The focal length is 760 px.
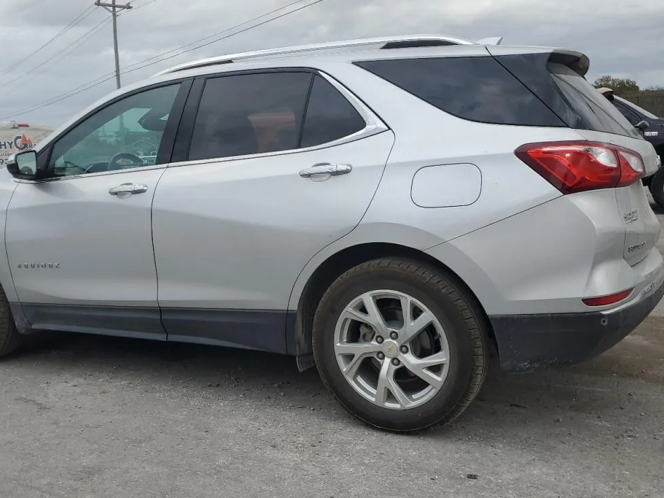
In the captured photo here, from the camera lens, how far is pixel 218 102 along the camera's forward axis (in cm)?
411

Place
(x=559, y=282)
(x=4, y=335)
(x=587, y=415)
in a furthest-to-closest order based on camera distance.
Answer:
(x=4, y=335), (x=587, y=415), (x=559, y=282)

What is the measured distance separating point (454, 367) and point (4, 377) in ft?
9.46

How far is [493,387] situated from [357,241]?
1348mm

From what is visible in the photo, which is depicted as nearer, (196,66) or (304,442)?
(304,442)

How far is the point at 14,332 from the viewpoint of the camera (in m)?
4.85

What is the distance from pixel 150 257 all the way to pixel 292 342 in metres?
0.95

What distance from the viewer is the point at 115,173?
4285 millimetres

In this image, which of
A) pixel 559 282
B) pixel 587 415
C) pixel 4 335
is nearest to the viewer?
pixel 559 282

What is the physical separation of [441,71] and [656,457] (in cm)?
196

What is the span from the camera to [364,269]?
3488 millimetres

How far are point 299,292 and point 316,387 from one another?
0.85 meters

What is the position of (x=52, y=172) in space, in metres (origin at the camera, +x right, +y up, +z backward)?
(-1.70, 0.47, -4.53)

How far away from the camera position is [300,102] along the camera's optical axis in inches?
151

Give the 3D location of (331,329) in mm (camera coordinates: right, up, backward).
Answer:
(-4, -380, -3590)

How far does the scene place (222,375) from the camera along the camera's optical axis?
179 inches

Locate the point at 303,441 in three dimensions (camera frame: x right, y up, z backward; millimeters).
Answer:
(-137, -903, -3554)

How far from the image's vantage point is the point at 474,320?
130 inches

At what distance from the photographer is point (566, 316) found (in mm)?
3189

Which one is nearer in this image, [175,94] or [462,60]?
[462,60]

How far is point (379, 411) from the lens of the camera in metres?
3.55

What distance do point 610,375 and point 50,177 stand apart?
11.5ft
